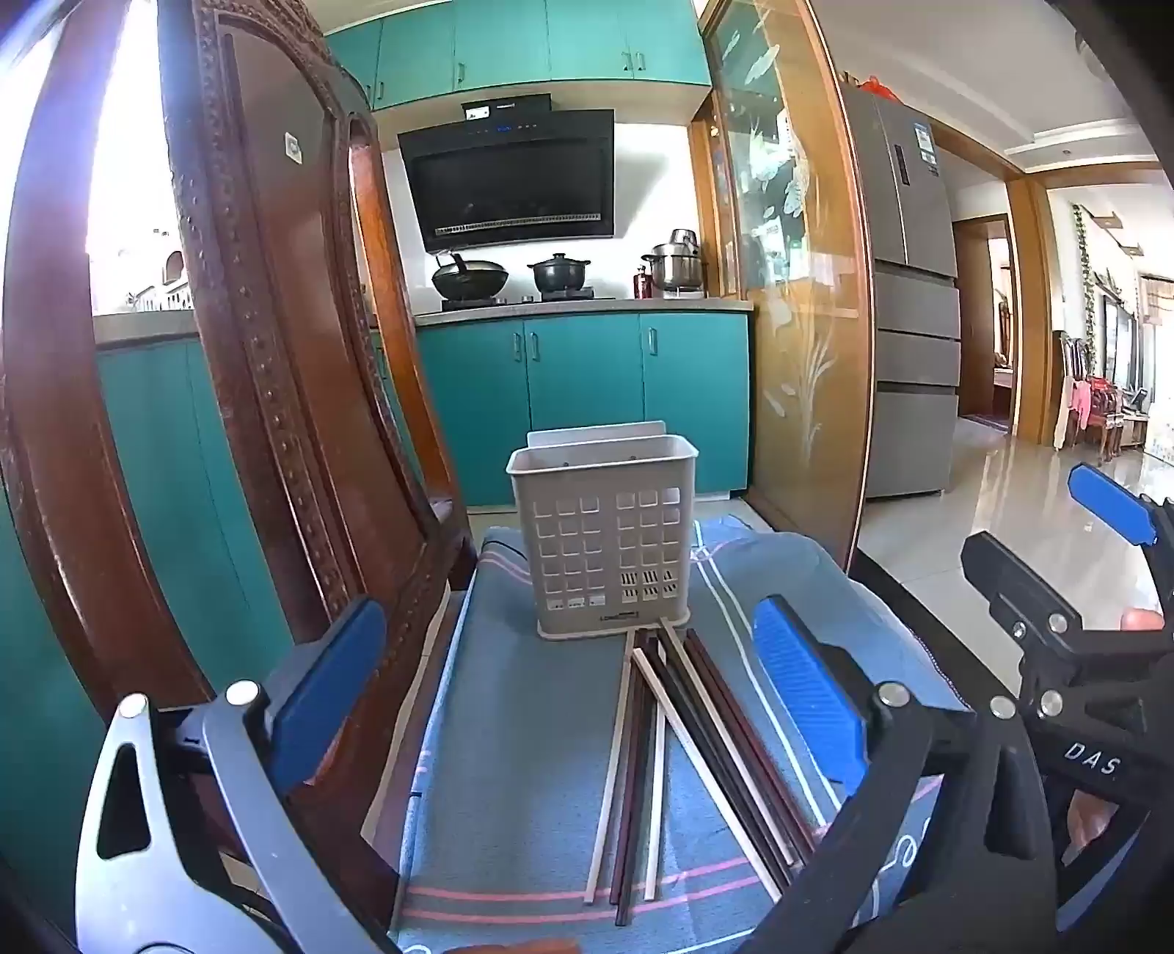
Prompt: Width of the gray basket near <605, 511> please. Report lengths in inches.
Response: 5 inches

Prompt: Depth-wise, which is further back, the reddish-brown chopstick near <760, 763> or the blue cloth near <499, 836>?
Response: the reddish-brown chopstick

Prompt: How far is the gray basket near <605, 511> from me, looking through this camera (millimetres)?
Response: 333 millimetres

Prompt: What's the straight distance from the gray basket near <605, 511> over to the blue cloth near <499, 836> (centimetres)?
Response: 23 centimetres

